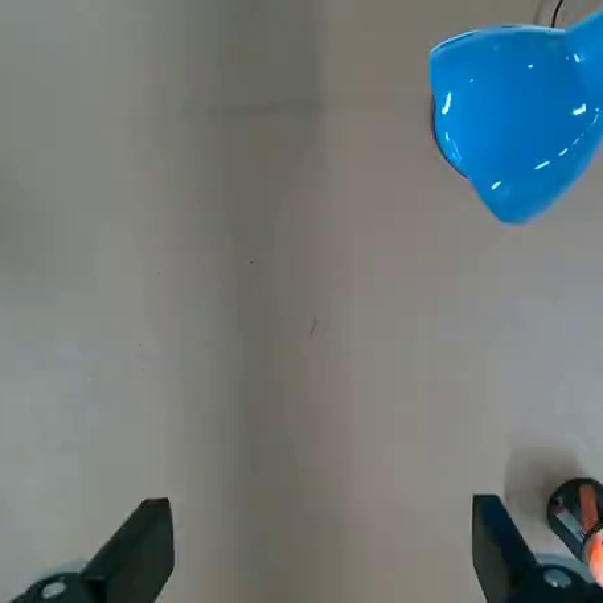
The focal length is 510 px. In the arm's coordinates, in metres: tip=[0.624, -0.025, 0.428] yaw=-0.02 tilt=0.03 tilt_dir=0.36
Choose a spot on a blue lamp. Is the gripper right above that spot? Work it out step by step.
Blue lamp: pixel (528, 98)
Spot straight below the gripper: (338, 329)
Gap right in the picture: about 0.094 m
Gap up in the picture: about 0.148 m
Picture right, in the arm's axes = (cos(yaw), sin(yaw)) = (cos(-0.02), sin(-0.02)) = (1.000, -0.020)
Picture up, in the arm's axes = (-sin(yaw), cos(yaw)) = (0.020, 1.000)
Move = gap right * picture right + gap up * picture up = 0.094 * (1.000, -0.020) + 0.148 * (0.020, 1.000) = (0.097, 0.146) m
Target = tip + move = (0.624, -0.025) + (0.097, 0.146) = (0.721, 0.121) m
Distance to move = sqrt(0.097^2 + 0.146^2) = 0.175 m
Lined up (within 0.02 m)? 0.175 >= 0.02, so no
